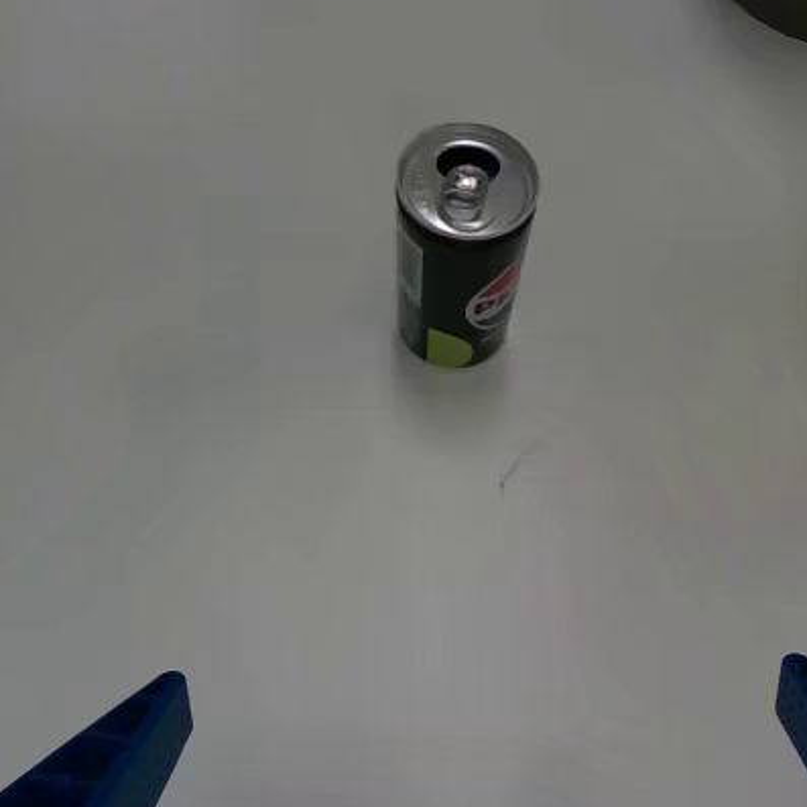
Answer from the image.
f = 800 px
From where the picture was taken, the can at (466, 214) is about 28.0 centimetres away.
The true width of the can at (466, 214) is 4.8 centimetres.
